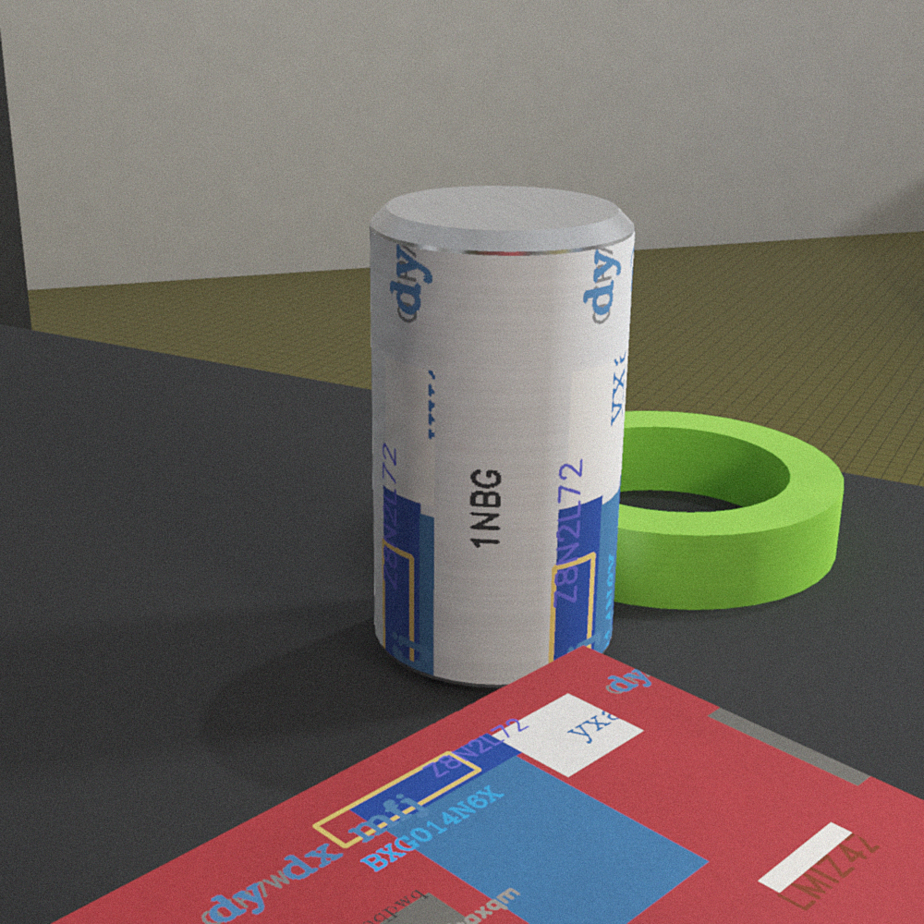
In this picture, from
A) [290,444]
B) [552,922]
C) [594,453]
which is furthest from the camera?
[290,444]

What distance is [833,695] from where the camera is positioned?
1.192ft

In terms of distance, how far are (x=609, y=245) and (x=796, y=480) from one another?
145 mm

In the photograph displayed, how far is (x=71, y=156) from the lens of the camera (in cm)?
320.6

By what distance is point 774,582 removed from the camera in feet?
1.350

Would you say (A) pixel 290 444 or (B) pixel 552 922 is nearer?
(B) pixel 552 922

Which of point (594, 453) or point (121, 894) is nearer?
point (121, 894)

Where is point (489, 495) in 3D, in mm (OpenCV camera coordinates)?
(7, 8, 338)

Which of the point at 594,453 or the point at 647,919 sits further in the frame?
the point at 594,453

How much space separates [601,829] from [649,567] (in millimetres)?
258

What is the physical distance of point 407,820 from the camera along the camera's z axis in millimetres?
151

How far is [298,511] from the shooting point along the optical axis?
1.550 feet

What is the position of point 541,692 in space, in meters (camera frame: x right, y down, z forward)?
(0.010, 0.029, 0.176)

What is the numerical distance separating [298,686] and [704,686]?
0.107 meters

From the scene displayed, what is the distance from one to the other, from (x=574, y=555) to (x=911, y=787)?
3.81 inches

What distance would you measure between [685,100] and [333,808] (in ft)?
12.092

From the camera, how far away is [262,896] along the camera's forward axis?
0.139 m

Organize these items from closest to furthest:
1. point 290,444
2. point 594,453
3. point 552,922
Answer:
1. point 552,922
2. point 594,453
3. point 290,444

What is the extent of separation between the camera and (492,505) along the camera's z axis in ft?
1.111

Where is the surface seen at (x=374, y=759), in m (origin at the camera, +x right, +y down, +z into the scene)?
(-0.010, 0.035, 0.162)

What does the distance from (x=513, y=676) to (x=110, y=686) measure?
0.347 feet

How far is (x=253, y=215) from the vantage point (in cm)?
339.0

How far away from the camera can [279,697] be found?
0.359m
